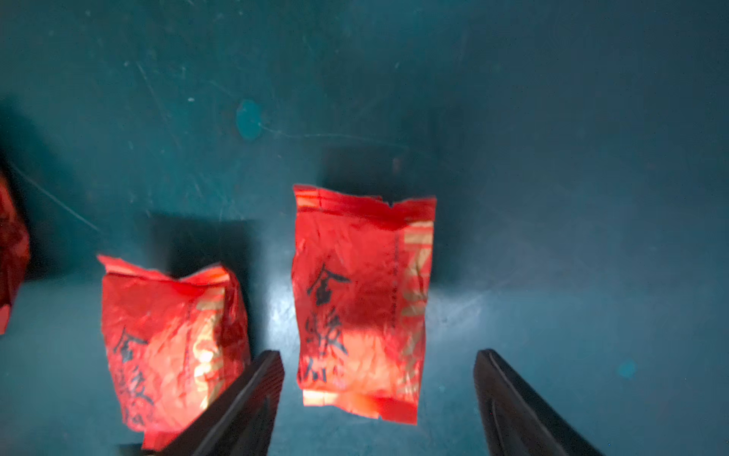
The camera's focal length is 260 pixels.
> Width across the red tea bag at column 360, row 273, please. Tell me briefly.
I'd say 4.8 centimetres.
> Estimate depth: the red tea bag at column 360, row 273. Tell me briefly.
Somewhere near 9.1 centimetres.
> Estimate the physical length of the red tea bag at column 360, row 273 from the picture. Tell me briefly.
Roughly 7.7 centimetres at its longest.
